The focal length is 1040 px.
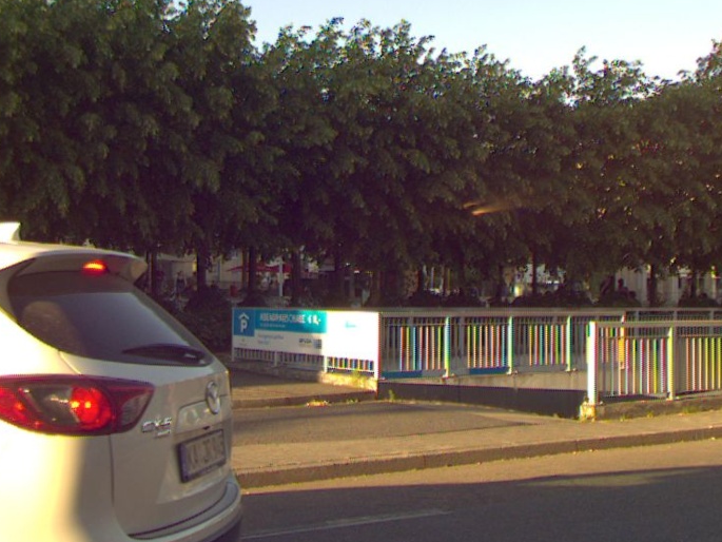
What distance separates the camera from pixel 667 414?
1244 centimetres

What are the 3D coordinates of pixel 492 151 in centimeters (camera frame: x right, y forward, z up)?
(329, 2705, 295)

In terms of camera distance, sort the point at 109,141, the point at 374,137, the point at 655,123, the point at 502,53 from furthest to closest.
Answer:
the point at 655,123 > the point at 502,53 > the point at 374,137 > the point at 109,141

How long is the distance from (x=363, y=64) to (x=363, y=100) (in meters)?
2.20

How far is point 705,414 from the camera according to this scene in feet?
41.1

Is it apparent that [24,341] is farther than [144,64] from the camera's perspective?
No

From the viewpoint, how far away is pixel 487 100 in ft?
89.9

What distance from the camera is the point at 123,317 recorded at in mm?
3435

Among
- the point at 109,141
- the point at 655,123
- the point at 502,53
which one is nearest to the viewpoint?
the point at 109,141

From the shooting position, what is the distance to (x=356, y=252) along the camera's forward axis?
91.5 ft

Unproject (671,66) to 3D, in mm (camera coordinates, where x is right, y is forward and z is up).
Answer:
(9175, 32307, 5855)

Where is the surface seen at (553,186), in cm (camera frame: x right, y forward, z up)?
(491, 2761, 211)

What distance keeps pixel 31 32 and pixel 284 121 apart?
641 centimetres

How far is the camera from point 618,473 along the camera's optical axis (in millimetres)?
9042

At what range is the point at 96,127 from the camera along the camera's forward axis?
18569mm

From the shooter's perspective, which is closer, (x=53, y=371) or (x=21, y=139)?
(x=53, y=371)

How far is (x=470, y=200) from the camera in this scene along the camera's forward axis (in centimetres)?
2570

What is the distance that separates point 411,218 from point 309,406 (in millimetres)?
12247

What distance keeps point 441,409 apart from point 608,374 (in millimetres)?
2014

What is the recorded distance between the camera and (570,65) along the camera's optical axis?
30.0 m

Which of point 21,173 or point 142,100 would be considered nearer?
point 21,173

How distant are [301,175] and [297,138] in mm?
1295

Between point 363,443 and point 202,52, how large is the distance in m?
13.6
